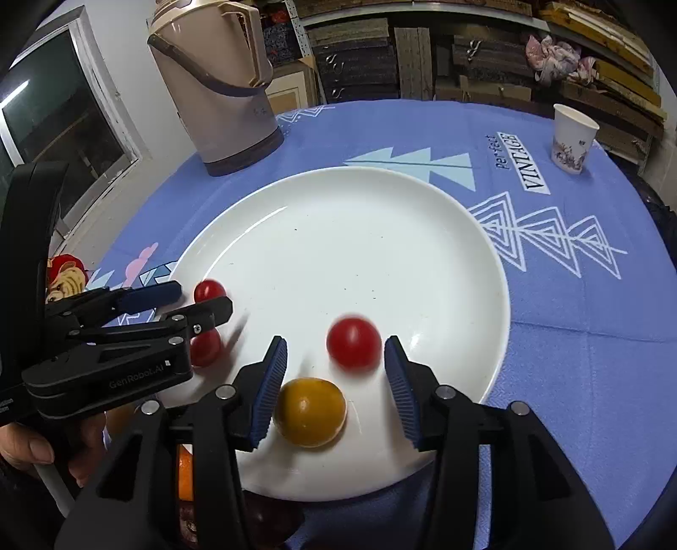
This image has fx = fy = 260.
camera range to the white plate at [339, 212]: 233 millimetres
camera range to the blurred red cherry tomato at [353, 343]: 129 millimetres
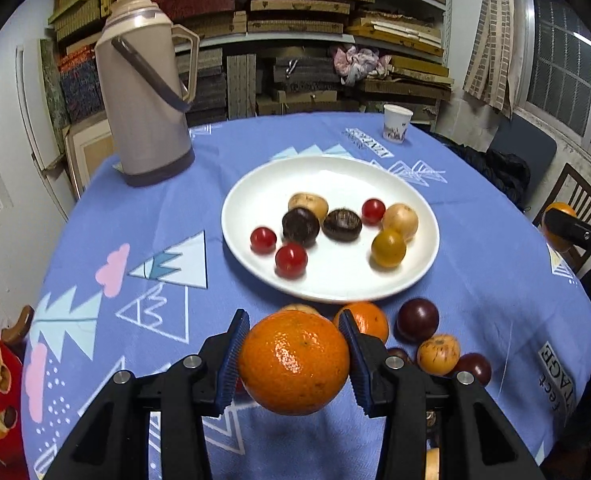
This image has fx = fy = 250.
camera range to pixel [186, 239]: 291 millimetres
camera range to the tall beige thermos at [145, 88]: 285 millimetres
